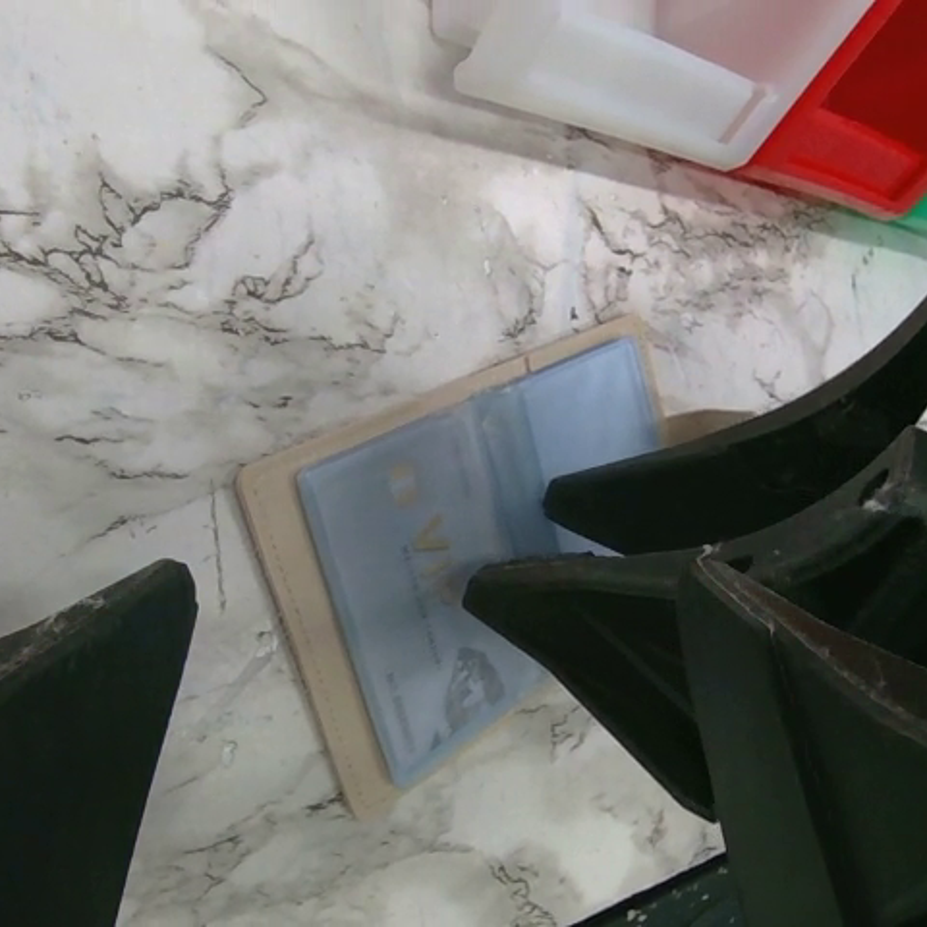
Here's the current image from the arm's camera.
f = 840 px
Splitting the image down the middle and listing items per half, on which half's list, left or right, does the red bin at x=924, y=78 appear?
Options: right | left
right
Imagine wiping the image blank with a sideways stroke beginning at the left border. Does the red bin at x=924, y=78 vanish ahead of the centre point?
Options: no | yes
no
